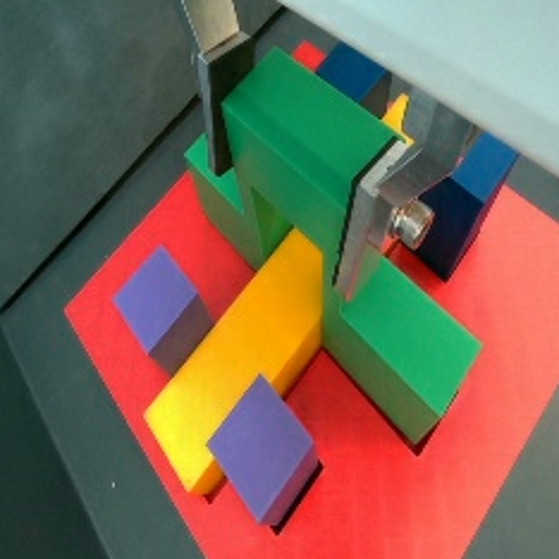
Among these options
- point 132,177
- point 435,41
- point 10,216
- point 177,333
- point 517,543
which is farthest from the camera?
point 132,177

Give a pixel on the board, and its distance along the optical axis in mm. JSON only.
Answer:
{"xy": [478, 445], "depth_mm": 181}

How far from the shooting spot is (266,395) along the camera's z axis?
146mm

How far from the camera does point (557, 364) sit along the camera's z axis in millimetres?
191

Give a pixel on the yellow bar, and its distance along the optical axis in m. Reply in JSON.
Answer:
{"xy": [247, 359], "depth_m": 0.179}

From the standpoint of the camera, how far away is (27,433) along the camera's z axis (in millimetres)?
247

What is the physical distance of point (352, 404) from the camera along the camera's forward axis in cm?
19.4

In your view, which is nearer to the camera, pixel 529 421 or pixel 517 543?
pixel 529 421

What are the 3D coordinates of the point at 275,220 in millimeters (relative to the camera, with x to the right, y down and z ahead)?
(-2, -23, 200)

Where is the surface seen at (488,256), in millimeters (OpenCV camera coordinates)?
(117, -10, 214)

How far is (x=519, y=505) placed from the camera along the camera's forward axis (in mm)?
217

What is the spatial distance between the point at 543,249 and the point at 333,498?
15.4 centimetres

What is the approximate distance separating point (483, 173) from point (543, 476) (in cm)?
14.6

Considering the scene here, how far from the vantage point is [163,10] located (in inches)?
12.95

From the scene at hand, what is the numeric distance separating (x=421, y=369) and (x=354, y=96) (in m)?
0.10

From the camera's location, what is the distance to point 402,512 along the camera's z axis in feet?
0.57

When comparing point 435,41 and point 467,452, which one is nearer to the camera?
point 435,41

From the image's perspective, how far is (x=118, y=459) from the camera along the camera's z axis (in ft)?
0.82

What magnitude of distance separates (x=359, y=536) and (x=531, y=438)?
0.420 feet
